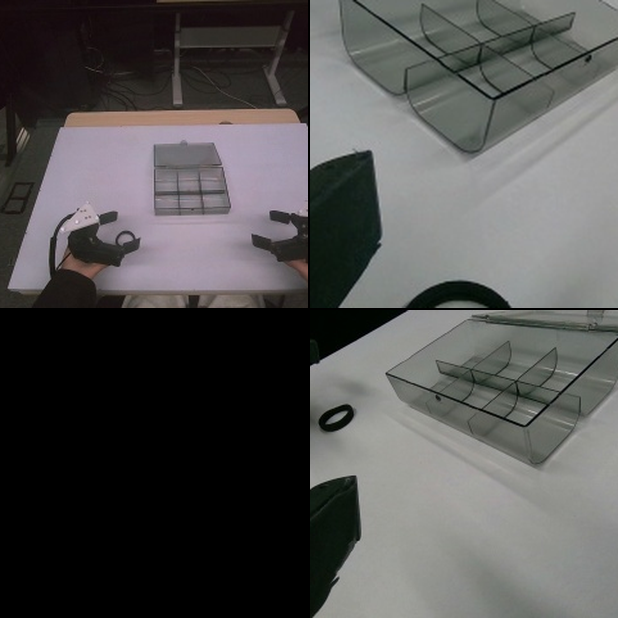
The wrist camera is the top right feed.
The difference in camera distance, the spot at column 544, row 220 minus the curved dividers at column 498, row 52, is -7.8 cm.
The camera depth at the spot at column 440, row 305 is 15.9 cm.
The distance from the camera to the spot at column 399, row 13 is 27.1 cm.
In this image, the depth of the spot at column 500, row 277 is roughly 17.0 cm.
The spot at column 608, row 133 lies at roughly 25.1 cm from the camera.
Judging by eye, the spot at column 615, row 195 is 21.2 cm from the camera.
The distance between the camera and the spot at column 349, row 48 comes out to 25.2 cm.
